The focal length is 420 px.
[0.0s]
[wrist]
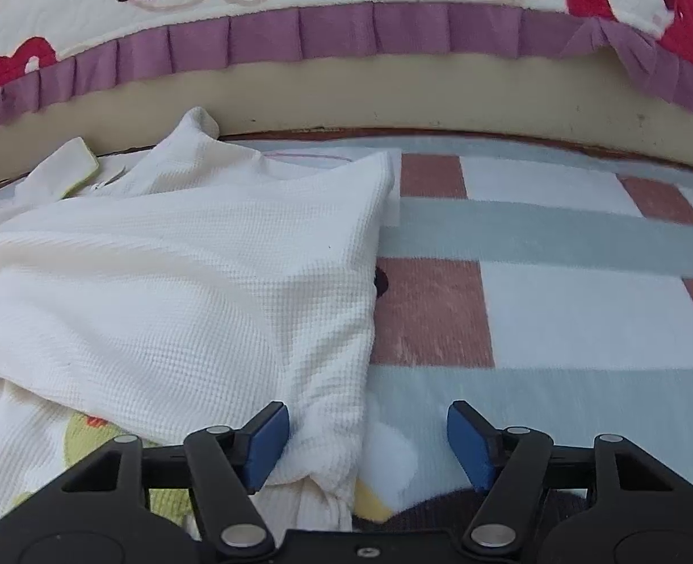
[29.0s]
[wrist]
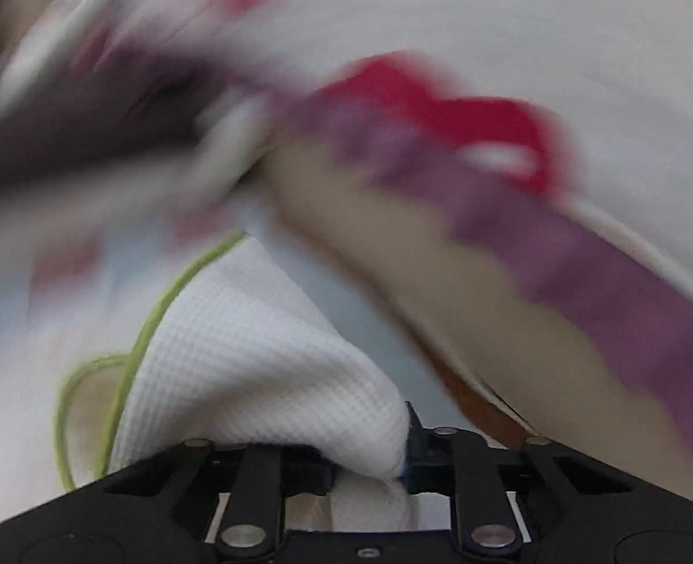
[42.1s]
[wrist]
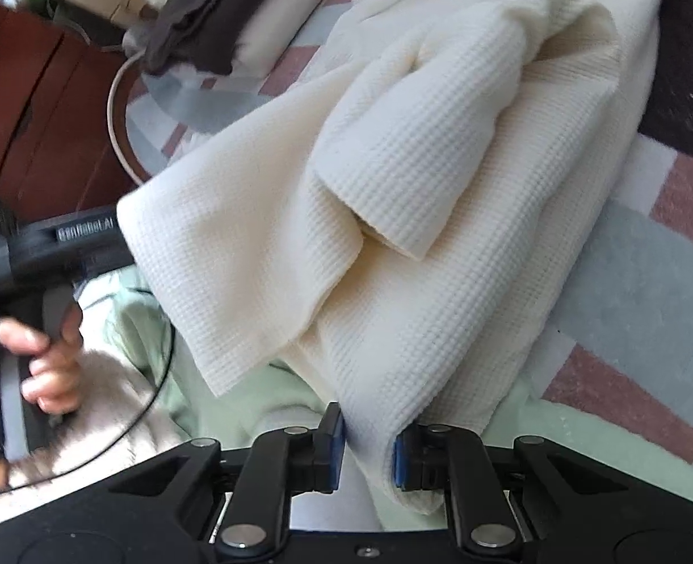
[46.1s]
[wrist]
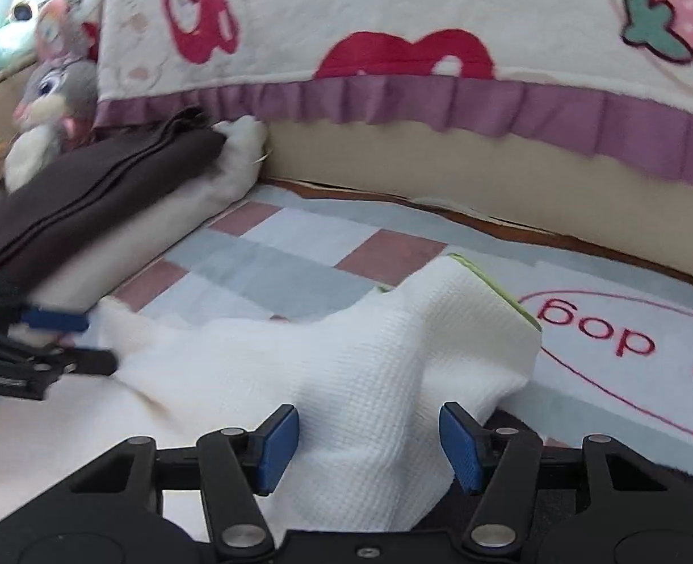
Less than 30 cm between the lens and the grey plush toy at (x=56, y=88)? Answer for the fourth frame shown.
no
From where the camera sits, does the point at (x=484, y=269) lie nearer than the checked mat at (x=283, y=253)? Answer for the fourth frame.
yes
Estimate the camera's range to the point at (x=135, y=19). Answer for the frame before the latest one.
approximately 61.8 cm
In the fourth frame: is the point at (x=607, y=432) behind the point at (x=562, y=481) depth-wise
yes
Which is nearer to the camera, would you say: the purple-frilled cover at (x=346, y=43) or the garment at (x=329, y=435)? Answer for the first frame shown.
the garment
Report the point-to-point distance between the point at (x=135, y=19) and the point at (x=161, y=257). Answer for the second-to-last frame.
approximately 77.2 cm
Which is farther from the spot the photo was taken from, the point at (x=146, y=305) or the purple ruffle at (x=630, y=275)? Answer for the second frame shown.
the point at (x=146, y=305)
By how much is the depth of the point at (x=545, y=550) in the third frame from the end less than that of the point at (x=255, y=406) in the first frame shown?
11.0 cm
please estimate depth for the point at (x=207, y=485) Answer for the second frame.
approximately 7.6 cm
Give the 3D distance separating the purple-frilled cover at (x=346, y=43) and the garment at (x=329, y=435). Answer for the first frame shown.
approximately 28.8 cm
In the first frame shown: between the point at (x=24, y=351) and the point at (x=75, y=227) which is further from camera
the point at (x=75, y=227)
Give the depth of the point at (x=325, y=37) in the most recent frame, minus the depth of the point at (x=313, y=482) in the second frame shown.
25.8 cm
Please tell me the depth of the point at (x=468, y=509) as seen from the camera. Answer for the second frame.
approximately 6.0 cm
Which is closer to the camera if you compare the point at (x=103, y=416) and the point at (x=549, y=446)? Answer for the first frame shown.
the point at (x=549, y=446)
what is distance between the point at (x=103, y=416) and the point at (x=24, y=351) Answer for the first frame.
approximately 8.2 cm
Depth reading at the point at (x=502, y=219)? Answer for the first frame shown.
approximately 25.1 cm
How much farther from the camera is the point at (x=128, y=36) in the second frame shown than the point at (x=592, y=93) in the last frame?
23.5 cm
